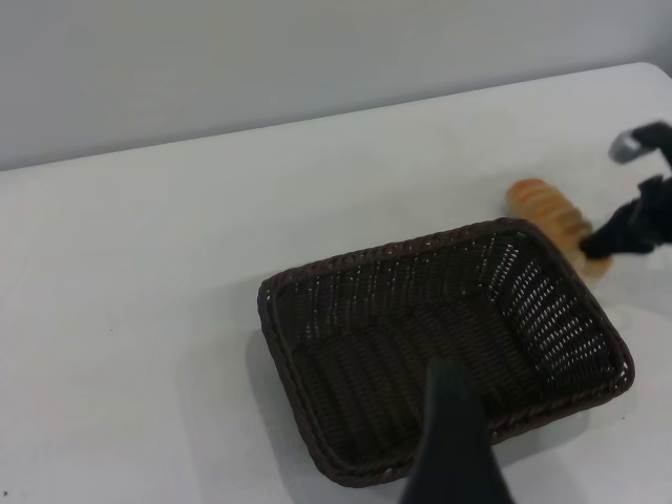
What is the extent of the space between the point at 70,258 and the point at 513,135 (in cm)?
57.8

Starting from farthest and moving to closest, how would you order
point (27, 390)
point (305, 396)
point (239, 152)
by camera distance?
point (239, 152), point (27, 390), point (305, 396)

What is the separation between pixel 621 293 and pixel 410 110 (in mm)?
361

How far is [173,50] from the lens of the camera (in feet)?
2.286

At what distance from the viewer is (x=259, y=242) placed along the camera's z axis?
2.336 feet

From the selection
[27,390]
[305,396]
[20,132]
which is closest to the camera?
[305,396]

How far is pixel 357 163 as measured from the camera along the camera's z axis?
80.8cm

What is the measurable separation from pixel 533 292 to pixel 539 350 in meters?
0.057

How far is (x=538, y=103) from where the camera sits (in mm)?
924

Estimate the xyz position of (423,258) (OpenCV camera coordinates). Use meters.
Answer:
(0.078, -0.001, 0.626)

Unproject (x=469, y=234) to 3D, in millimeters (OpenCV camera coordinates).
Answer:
(125, -25, 636)

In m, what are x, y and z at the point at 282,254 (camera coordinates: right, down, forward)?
(-0.066, -0.006, 0.706)

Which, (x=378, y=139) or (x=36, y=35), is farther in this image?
(x=378, y=139)

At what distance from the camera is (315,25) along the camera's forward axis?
0.740 metres

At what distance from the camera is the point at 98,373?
59.5 centimetres

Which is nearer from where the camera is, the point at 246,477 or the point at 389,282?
the point at 246,477

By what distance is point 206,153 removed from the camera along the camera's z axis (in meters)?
0.784

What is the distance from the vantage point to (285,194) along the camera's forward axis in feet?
2.491

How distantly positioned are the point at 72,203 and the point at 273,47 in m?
0.284

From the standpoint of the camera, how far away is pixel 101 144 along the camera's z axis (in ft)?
2.500

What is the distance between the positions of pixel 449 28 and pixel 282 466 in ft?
1.877

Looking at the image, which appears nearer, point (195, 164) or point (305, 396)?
point (305, 396)

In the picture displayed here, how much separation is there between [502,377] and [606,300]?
17.8 cm
